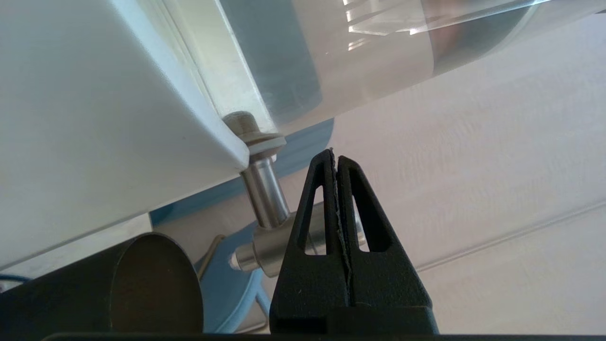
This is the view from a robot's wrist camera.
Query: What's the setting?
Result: Indoors, with a pale floor or wall behind
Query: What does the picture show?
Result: A tilted close-up of a black two-fingered gripper in front of a metal fitting attached to a white edge, with a clear, shiny container above, a dark cylinder at lower left and a blue chair behind.
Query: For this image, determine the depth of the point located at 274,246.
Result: 0.149 m.
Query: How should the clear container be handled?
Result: Gently, without squeezing it hard
